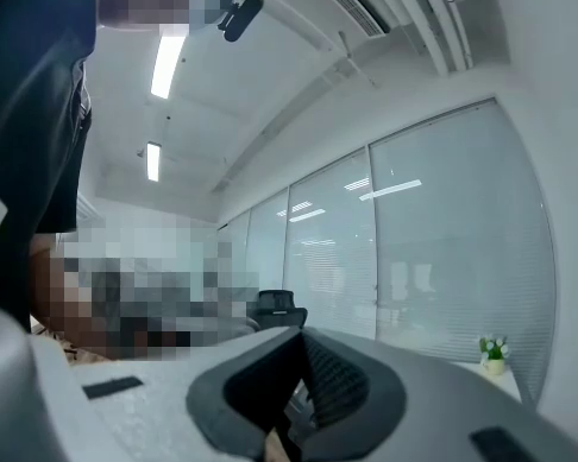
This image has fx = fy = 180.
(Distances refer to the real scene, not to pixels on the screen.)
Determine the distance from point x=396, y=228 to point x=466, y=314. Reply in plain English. ~0.70 m
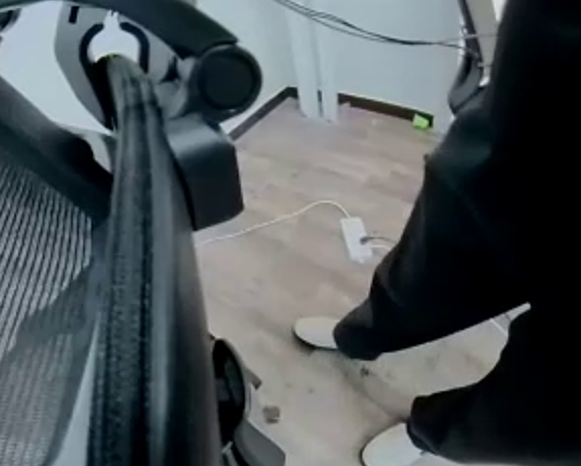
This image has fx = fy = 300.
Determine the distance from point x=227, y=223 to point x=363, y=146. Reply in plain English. ~1.00 m
